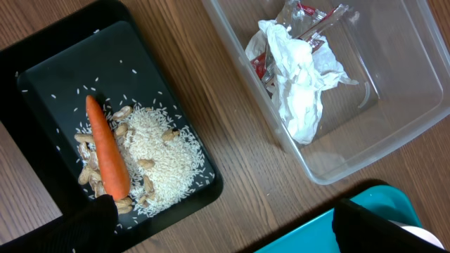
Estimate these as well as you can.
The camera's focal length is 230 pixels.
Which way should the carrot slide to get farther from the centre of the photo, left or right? left
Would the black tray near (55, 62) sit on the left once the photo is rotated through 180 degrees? no
